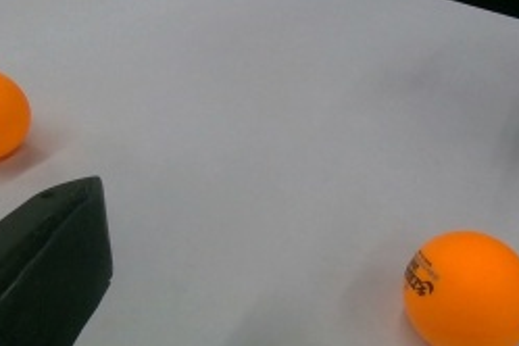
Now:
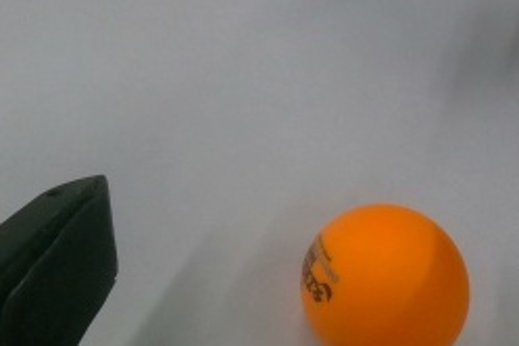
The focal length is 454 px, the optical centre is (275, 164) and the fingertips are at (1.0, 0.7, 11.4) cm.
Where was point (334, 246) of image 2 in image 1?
[433, 255]
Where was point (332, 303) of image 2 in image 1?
[433, 295]
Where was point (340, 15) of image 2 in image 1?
[411, 98]
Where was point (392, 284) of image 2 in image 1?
[480, 282]
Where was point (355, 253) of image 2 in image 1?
[450, 260]
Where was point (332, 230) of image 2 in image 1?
[430, 245]
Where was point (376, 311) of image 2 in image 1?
[468, 301]
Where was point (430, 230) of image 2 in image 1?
[505, 248]
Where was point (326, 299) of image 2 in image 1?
[428, 292]
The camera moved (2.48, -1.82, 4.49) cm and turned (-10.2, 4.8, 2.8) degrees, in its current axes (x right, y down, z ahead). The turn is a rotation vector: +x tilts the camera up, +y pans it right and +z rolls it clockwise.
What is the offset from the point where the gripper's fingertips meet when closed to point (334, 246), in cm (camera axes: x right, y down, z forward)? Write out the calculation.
Match in image 1: (433, 255)
Lens distortion: small
Without the rotation = (433, 255) rotated by (10.2, -4.8, -2.8) degrees = (391, 165)
Disparity in y = 165 - 246 = -81 px
Pixels from centre = 165 - 164 = 1 px
Depth = (focal length · move down - pixels from centre · move ahead) / disparity = (454 · (-1.82) - 1 · 4.49) / (-81) = (-826.28 - 4.49) / (-81) = -830.77 / (-81) = 10.3 cm
Right of the camera = (x - centre x) · depth / focal length = (334 - 275) · 10.3 / 454 = 1.3 cm
Down from the camera = (y - centre y) · depth / focal length = (246 - 164) · 10.3 / 454 = 1.9 cm
Offset = (right, down, depth) - fingertips = (1.3, 1.9, 10.3) - (1.0, 0.7, 11.4) = (0.3, 1.2, -1.1) cm
Between the fingers? yes
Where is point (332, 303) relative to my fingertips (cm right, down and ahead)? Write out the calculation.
Match in image 1: (433, 295)
Lens distortion: small
Without the rotation = (433, 295) rotated by (10.2, -4.8, -2.8) degrees = (391, 202)
Disparity in y = 202 - 303 = -101 px
Pixels from centre = 202 - 164 = 38 px
Depth = (focal length · move down - pixels from centre · move ahead) / disparity = (454 · (-1.82) - 38 · 4.49) / (-101) = (-826.28 - 170.62) / (-101) = -996.9 / (-101) = 9.9 cm
Right of the camera = (x - centre x) · depth / focal length = (332 - 275) · 9.9 / 454 = 1.2 cm
Down from the camera = (y - centre y) · depth / focal length = (303 - 164) · 9.9 / 454 = 3.0 cm
Offset = (right, down, depth) - fingertips = (1.2, 3.0, 9.9) - (1.0, 0.7, 11.4) = (0.2, 2.3, -1.5) cm
Between the fingers? maybe
